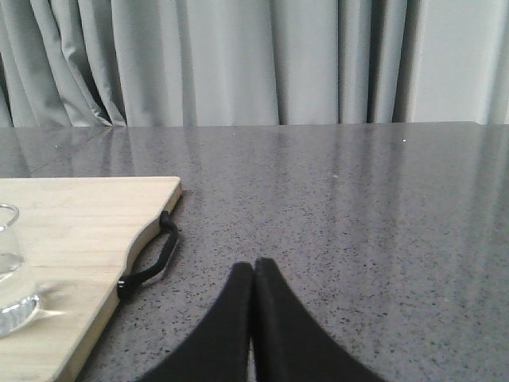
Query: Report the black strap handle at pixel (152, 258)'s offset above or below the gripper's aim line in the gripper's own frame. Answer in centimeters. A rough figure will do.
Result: down by 10 cm
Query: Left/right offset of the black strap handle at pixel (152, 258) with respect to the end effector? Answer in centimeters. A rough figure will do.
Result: left by 8 cm
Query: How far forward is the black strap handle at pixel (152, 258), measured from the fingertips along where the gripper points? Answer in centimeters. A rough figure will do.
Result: 18 cm
